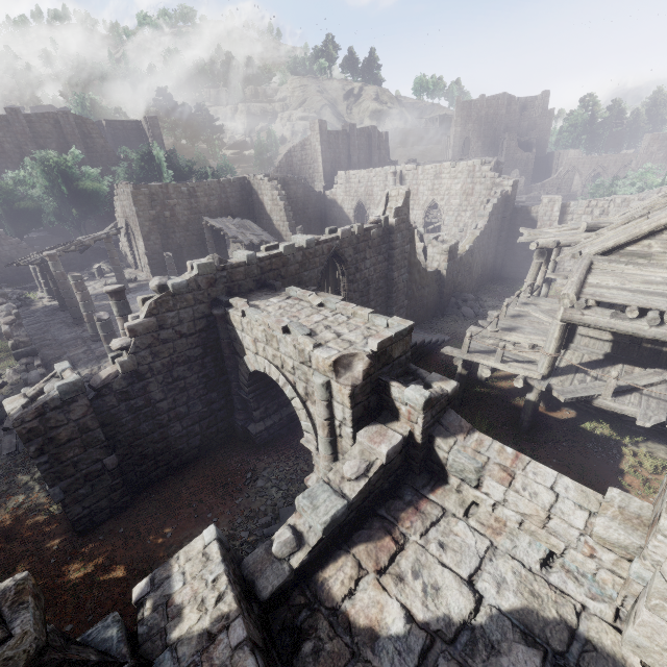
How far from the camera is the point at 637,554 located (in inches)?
183

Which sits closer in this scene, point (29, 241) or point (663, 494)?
point (663, 494)

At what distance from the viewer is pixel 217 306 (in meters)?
9.93

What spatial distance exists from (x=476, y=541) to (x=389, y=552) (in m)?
1.58

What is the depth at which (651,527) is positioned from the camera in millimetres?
4539

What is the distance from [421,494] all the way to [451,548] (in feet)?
3.73

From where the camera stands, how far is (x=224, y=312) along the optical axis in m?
9.70

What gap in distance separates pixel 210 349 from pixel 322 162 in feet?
106

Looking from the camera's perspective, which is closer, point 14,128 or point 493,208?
point 493,208

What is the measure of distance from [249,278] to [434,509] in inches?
317

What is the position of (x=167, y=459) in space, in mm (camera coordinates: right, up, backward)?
(-5039, -3807, -10109)

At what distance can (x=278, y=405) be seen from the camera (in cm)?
1152

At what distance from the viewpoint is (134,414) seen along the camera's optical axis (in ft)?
29.8

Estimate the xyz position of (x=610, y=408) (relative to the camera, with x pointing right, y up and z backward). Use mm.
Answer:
(7610, -2049, -9172)

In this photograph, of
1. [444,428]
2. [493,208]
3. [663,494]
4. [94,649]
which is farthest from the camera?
[493,208]

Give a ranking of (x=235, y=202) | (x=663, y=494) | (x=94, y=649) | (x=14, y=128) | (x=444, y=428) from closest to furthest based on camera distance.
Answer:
1. (x=94, y=649)
2. (x=663, y=494)
3. (x=444, y=428)
4. (x=235, y=202)
5. (x=14, y=128)

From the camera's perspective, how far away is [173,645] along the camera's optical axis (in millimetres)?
4180

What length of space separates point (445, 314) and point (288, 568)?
1849 centimetres

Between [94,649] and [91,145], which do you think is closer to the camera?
[94,649]

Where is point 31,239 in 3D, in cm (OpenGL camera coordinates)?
(-3330, 1041, -3681)

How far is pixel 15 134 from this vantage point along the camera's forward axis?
34.9m

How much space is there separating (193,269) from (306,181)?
109 feet

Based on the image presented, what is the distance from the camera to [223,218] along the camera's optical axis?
2725 cm
